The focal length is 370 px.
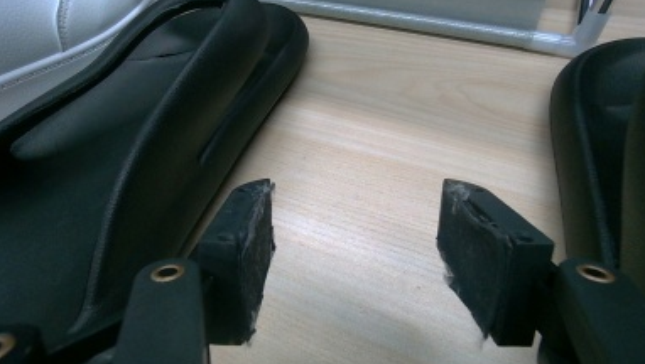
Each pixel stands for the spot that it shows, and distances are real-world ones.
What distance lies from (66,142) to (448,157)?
0.170 meters

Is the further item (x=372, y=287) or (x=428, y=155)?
(x=428, y=155)

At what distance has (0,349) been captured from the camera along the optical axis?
0.053 metres

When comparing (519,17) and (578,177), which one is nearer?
(578,177)

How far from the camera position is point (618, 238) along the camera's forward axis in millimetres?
117

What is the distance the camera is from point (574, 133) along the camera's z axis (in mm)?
149

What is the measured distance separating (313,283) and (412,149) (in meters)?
0.082

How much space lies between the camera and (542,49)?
22.0 centimetres

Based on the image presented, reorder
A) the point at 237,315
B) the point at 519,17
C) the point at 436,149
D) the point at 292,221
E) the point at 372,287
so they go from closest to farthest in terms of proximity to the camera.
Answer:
the point at 237,315, the point at 372,287, the point at 292,221, the point at 436,149, the point at 519,17

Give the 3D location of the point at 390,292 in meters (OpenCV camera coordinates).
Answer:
(0.024, 0.039, 0.129)

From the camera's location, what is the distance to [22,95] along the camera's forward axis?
0.624 ft

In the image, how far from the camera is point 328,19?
273 mm

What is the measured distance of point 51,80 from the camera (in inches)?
7.86

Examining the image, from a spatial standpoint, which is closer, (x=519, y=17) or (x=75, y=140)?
(x=75, y=140)

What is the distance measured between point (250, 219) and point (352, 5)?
0.767 feet

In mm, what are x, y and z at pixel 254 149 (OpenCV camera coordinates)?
(-34, -16, 184)

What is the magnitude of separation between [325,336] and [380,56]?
0.176 m

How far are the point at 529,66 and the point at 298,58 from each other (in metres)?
0.136

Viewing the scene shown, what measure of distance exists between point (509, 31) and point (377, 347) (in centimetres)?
20.8

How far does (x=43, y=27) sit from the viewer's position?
19.2 centimetres

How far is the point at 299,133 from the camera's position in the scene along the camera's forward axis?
7.44 inches

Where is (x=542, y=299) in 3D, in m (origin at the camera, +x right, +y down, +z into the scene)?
(0.041, 0.022, 0.067)

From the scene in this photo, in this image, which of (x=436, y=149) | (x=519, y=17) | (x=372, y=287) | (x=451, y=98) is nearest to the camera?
(x=372, y=287)
